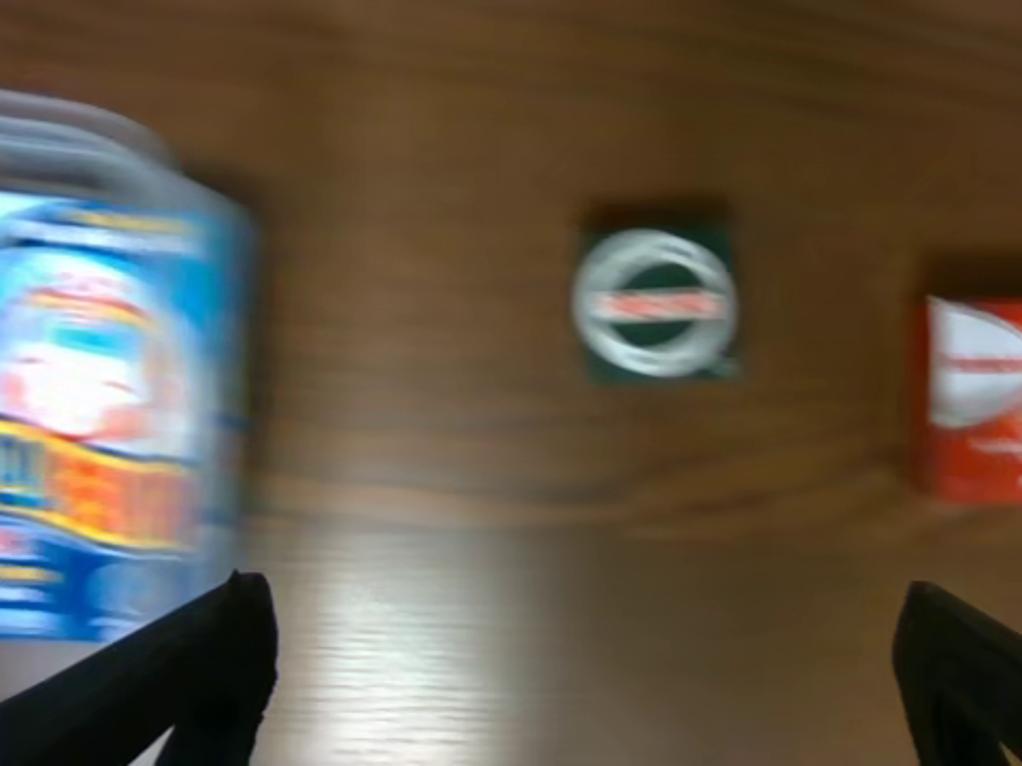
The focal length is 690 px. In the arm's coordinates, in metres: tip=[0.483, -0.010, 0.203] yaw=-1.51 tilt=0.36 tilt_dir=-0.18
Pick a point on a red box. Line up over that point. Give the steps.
Red box: pixel (1012, 352)
Spot straight below the gripper: (544, 419)
Error right in the picture ~ 0.191 m
Error up in the picture ~ 0.031 m
Picture right, in the arm's axes = (cos(yaw), sin(yaw)) = (cos(-1.51), sin(-1.51)) = (0.061, -0.998)
Picture up, in the arm's axes = (-sin(yaw), cos(yaw)) = (0.998, 0.061)
Move = error right * picture right + error up * picture up = 0.191 * (0.061, -0.998) + 0.031 * (0.998, 0.061) = (0.043, -0.189) m
Target = tip + move = (0.483, -0.010) + (0.043, -0.189) = (0.526, -0.199) m
Distance to move = sqrt(0.043**2 + (-0.189)**2) = 0.194 m
Lined up already (within 0.02 m)? 0.194 >= 0.02, so no
